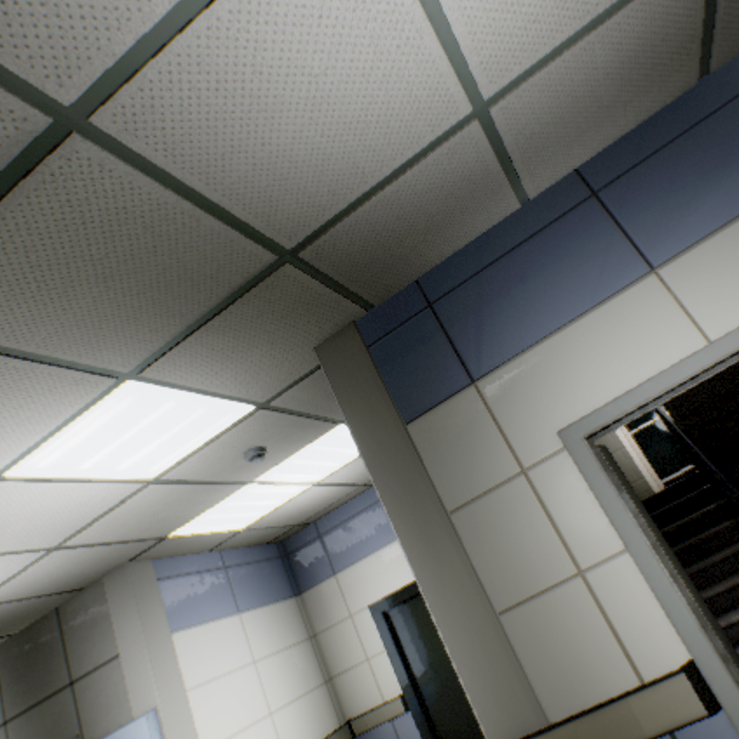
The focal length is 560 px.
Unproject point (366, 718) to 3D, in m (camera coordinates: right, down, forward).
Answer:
(0.00, 3.85, 6.24)

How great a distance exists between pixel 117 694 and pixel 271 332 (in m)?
3.98

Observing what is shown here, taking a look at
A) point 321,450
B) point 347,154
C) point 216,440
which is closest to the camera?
point 347,154

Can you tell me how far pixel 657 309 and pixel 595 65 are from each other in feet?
3.53

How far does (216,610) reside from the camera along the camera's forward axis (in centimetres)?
582

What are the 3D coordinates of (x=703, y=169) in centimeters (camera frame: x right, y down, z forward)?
(156, -93, 246)

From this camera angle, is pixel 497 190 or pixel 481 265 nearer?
pixel 497 190

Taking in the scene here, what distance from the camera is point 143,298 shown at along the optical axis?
7.70 feet

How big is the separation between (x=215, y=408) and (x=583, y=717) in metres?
2.44

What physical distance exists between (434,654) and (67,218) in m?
5.88

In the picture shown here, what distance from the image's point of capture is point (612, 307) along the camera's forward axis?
2535 mm

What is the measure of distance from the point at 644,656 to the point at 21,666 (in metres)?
5.79

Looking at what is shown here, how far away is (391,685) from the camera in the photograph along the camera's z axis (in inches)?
245

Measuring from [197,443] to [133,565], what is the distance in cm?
228

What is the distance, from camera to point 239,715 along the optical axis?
5342 millimetres

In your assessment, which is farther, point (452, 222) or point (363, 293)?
point (363, 293)

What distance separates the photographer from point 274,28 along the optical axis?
1.59m

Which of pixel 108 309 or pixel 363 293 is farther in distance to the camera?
pixel 363 293

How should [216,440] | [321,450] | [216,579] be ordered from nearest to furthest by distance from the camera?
1. [216,440]
2. [321,450]
3. [216,579]

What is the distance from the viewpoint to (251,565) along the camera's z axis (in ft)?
21.6

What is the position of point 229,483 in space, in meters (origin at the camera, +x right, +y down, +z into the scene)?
(-1.11, 0.92, 4.64)

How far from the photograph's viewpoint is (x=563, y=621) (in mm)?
2385

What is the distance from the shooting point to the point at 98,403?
2.89 m
